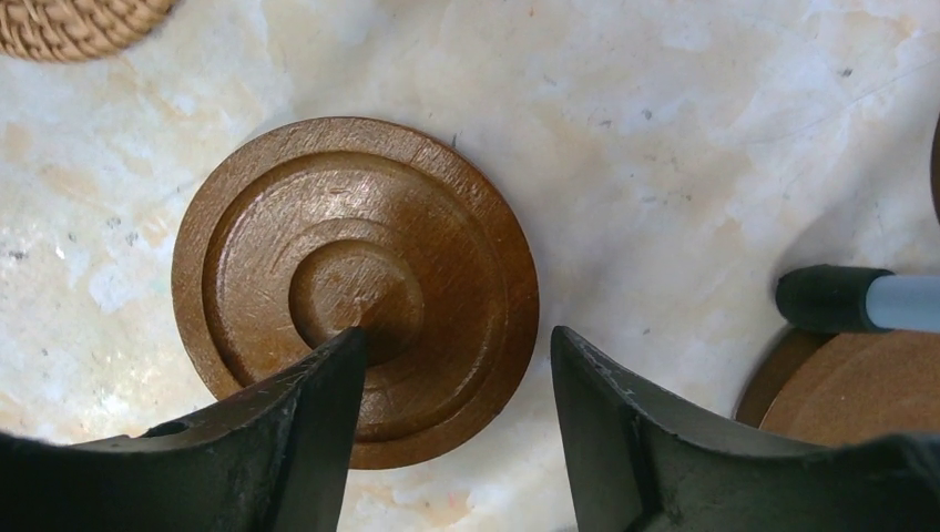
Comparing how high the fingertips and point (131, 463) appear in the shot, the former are higher.
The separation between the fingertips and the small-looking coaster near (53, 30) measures 141 mm.
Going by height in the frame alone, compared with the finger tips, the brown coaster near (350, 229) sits higher.
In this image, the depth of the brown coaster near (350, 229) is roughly 142 mm.
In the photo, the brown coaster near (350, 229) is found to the left of the gripper.
